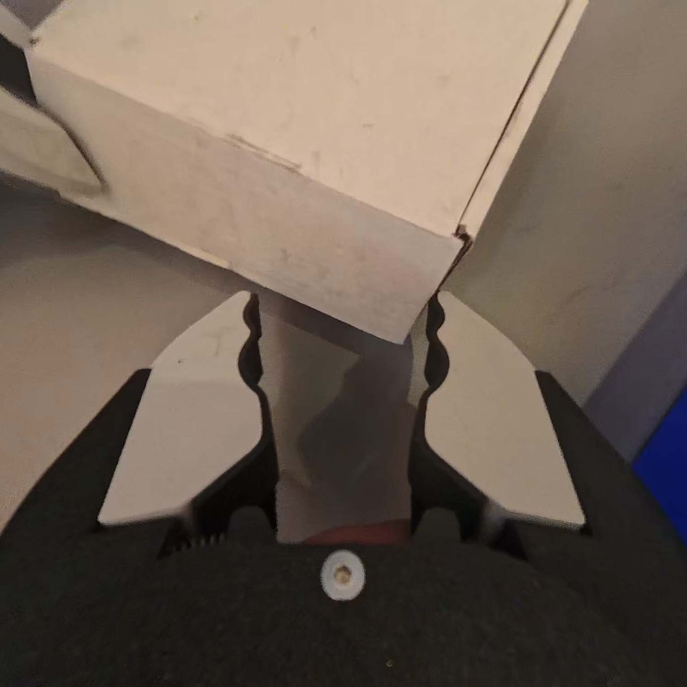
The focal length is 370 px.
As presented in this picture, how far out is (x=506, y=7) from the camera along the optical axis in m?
0.118

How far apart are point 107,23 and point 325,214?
3.76 inches

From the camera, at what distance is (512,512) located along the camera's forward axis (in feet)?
0.204

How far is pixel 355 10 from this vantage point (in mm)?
116

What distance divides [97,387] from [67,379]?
1.4cm

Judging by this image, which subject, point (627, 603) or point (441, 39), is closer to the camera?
point (627, 603)

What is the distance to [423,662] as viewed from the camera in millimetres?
44

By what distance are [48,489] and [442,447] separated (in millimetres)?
70

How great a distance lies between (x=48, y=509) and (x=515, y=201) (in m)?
0.197

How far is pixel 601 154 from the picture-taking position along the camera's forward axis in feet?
0.575

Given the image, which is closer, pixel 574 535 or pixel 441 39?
pixel 574 535

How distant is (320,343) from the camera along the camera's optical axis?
0.166 metres

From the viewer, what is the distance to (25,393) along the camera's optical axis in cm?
16.3

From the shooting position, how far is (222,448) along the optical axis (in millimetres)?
72

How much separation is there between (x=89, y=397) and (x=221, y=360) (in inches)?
4.28

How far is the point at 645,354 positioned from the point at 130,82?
22.7 centimetres

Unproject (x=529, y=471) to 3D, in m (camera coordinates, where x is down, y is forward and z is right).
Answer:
(0.023, 0.068, 0.034)

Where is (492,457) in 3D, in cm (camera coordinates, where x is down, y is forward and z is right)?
(2.1, 7.0, 2.8)

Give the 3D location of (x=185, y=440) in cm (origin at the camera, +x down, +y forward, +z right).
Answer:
(1.9, 7.4, -3.1)

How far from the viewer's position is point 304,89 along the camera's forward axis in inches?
4.29
